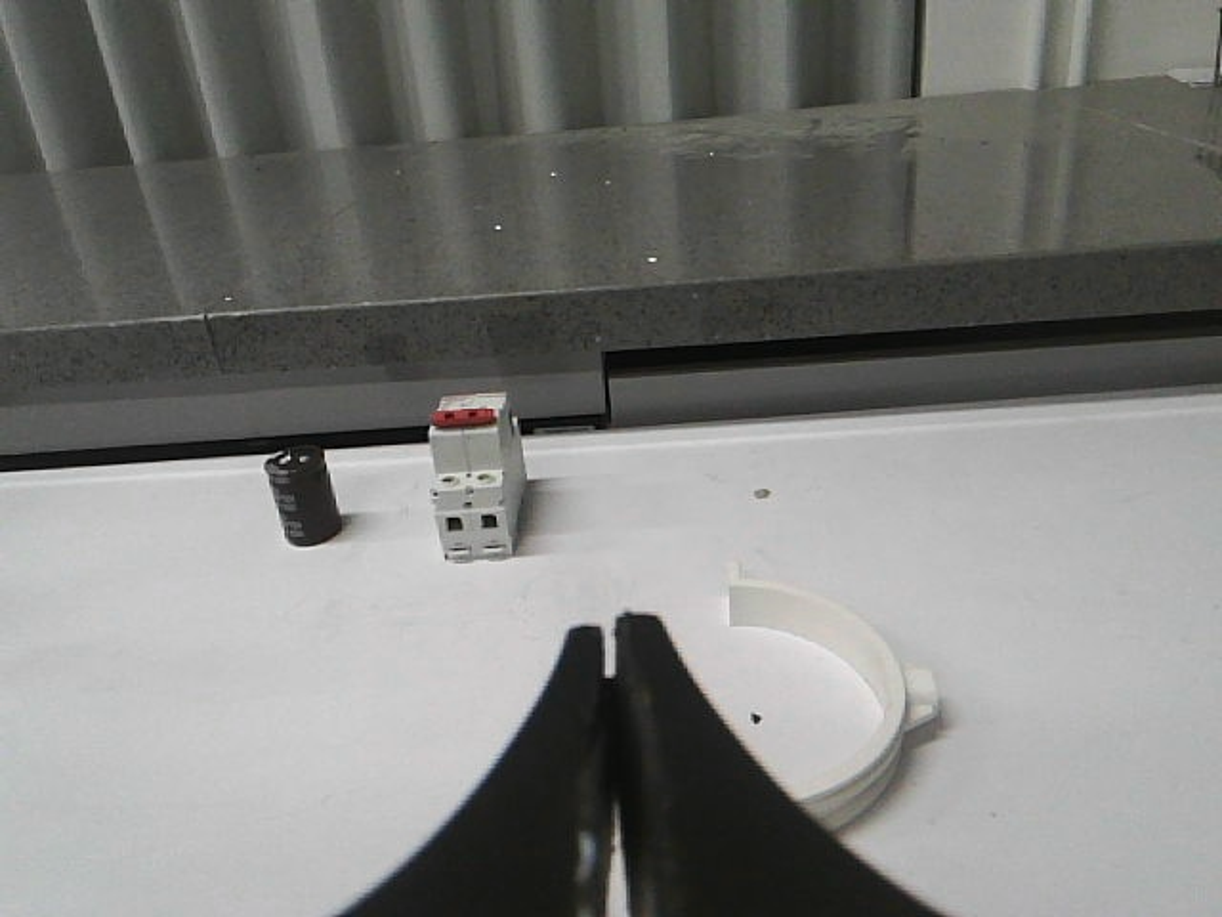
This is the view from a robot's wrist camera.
**wondering how long the cylinder is
(in inches) Tell me briefly.**
Maybe 2.0 inches.

